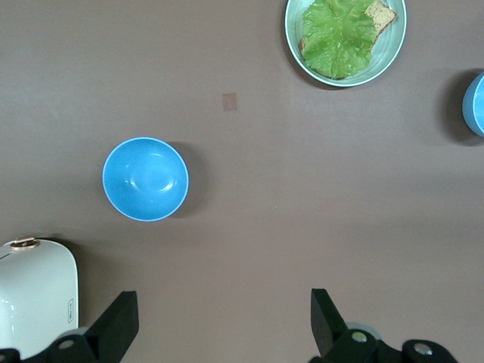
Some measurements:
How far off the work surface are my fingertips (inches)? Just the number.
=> 14.4
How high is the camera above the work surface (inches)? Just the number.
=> 20.4
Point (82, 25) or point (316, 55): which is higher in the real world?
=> point (316, 55)
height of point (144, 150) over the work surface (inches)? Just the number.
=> 0.9
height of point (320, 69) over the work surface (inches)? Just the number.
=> 1.4
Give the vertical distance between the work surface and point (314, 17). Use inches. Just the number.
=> 1.5
